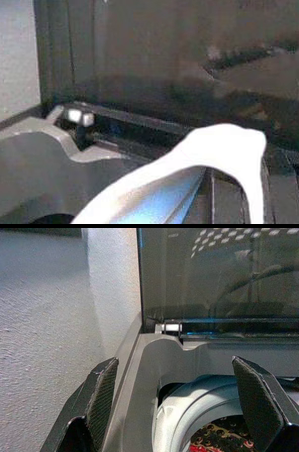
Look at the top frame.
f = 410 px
[request] Given 0.2 meters, is the white fabric @ <168, 204> nearer the camera than that? Answer yes or no.
[reply] yes
[request] For this image, determine the depth of the spot at pixel <183, 90>. No need to be exact. Tell me briefly.
[reply] 0.31 meters from the camera.
[request] What's the depth to the spot at pixel <21, 109>? No need to be exact. Answer in a sentence.
[reply] The camera is 0.38 meters from the spot at pixel <21, 109>.
[request] Tell me the distance from the viewpoint to the spot at pixel <88, 164>. No need to be exact. Answer in a sentence.
[reply] The camera is 0.35 meters from the spot at pixel <88, 164>.
[request] Straight-line distance, the white fabric @ <168, 204> to the spot at pixel <133, 188>? No need to be exact. Answer in a sentence.
[reply] My estimate is 0.01 meters.
[request] Estimate depth: the spot at pixel <238, 3>. No need to be exact. Tell me briefly.
[reply] Roughly 0.26 meters.
[request] How distant is the spot at pixel <21, 109> from the spot at pixel <88, 164>? No need to be exact. Tell me briefly.
[reply] Just about 0.09 meters.
